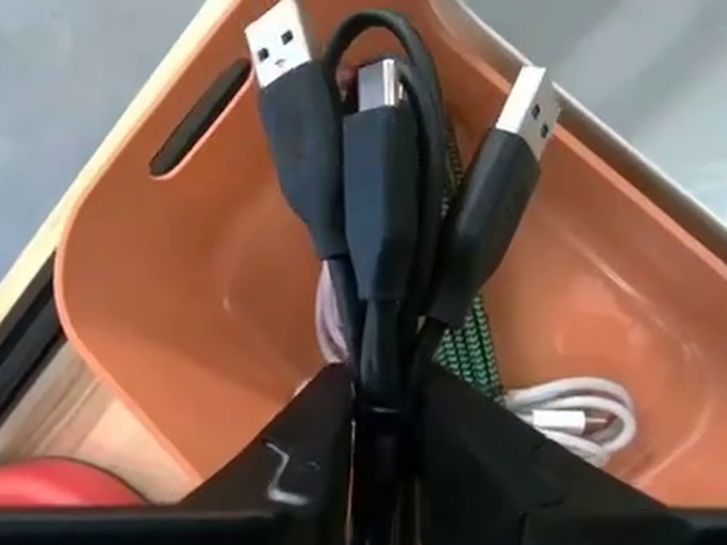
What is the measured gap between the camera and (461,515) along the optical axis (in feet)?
0.254

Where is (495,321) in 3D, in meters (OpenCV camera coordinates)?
(0.049, 0.018, 0.221)

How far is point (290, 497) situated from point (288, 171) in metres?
0.058

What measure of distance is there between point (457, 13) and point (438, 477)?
0.449 feet

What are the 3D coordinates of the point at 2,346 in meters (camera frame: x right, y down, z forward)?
(-0.164, 0.034, 0.256)

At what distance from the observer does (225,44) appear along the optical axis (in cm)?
16.7

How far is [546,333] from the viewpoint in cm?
21.7

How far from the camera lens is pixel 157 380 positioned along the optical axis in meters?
0.177

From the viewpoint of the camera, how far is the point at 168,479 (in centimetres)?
24.9

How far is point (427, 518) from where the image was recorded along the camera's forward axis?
91mm

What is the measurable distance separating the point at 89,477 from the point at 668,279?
235 millimetres

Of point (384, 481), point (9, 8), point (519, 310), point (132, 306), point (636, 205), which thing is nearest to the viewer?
point (384, 481)

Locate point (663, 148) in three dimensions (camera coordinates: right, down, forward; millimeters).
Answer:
(106, -44, 211)

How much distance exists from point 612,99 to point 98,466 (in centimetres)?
26.1

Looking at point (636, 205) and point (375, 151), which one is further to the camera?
point (636, 205)

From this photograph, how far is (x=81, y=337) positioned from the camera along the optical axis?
16.6 cm

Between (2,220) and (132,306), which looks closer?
(132,306)

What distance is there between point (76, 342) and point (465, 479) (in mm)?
132

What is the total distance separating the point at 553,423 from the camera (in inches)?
7.87

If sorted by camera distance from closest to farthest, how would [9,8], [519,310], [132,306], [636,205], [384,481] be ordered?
[384,481], [636,205], [132,306], [519,310], [9,8]

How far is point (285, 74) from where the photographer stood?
0.101m

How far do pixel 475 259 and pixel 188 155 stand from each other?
0.405ft

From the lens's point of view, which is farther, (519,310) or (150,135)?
(519,310)
